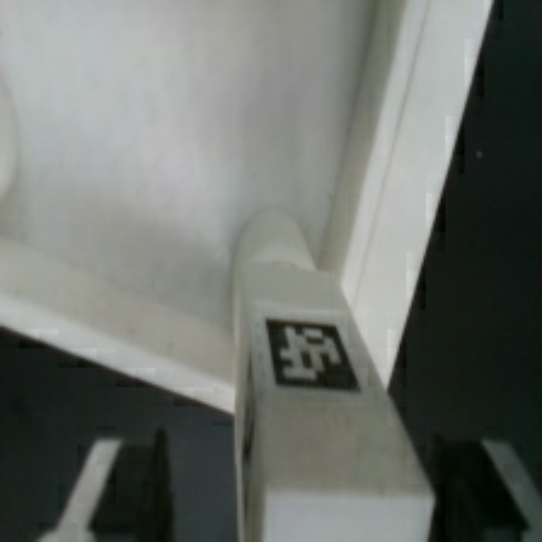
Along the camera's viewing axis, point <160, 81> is 13.6 cm out.
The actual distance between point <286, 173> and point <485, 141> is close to 8.4 cm.
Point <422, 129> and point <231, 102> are 6.6 cm apart.
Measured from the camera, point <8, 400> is 15.7 cm away.
